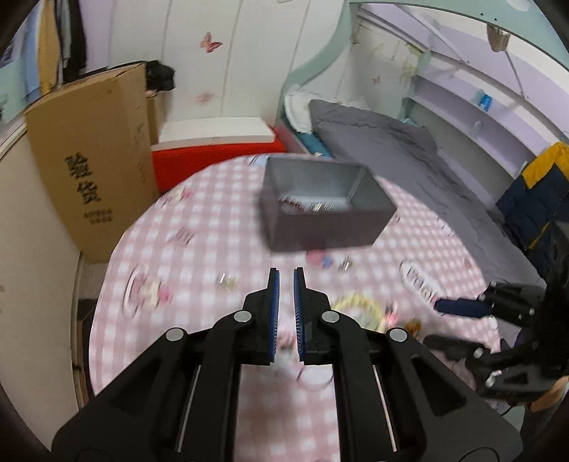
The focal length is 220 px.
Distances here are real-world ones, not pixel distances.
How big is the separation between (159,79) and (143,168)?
0.460 m

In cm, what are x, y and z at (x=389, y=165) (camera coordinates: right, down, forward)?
(49.3, -25.1, 94.4)

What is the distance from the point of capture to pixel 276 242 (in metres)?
0.225

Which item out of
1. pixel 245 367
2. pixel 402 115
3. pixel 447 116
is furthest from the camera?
pixel 402 115

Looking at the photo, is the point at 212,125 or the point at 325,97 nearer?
the point at 212,125

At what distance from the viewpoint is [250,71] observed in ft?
3.590

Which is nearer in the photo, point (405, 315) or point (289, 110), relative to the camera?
point (405, 315)

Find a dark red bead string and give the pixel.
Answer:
(297, 206)

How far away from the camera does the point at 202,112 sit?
1.185 metres

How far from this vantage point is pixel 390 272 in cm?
25.0

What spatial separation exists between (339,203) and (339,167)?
0.059 m

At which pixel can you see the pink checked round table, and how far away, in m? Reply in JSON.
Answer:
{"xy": [171, 256], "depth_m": 0.206}

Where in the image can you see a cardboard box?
[92, 160]

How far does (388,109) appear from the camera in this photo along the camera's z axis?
5.193ft

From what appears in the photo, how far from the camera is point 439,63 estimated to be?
113.6 centimetres

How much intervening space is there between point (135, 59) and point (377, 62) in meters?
1.609

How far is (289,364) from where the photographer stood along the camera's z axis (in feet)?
0.516

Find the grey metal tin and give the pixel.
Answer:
(325,210)

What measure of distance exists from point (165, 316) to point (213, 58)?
4.305 feet

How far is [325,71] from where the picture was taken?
4.010 feet

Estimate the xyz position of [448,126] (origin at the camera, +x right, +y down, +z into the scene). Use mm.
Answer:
(1281, -728, 1270)
